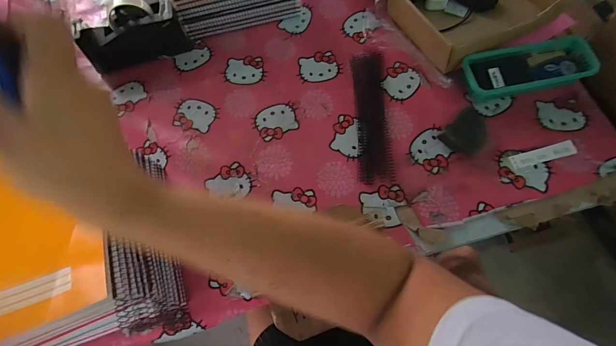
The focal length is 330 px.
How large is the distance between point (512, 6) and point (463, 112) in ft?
0.920

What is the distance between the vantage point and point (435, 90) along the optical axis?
1.985 feet

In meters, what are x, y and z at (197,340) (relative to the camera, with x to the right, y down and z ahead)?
(-0.367, 0.555, 1.085)

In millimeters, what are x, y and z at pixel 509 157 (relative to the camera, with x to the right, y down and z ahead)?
(339, -26, 553)

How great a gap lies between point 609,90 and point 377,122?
0.570m

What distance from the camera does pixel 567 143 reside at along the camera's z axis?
1.799ft

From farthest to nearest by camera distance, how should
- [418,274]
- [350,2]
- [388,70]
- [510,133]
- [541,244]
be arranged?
1. [541,244]
2. [350,2]
3. [388,70]
4. [510,133]
5. [418,274]

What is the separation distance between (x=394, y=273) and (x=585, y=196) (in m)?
0.465

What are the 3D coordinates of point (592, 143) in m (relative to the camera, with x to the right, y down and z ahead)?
(0.462, -0.048, 0.534)

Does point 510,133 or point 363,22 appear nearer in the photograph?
point 510,133

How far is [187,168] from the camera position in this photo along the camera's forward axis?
0.596 m

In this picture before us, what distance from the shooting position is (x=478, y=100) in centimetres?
58.1

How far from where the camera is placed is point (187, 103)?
65.0 centimetres

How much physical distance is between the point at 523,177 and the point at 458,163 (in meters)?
0.107

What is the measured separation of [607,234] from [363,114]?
2.118ft

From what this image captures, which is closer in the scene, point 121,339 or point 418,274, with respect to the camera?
point 418,274

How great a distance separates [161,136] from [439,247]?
0.526 m

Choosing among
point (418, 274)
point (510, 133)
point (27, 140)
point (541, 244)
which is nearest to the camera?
point (27, 140)

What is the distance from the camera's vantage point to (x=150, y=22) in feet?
2.054

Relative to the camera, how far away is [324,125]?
2.004ft

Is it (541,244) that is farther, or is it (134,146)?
(541,244)

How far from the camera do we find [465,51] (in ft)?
1.872

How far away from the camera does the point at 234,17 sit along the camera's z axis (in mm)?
683
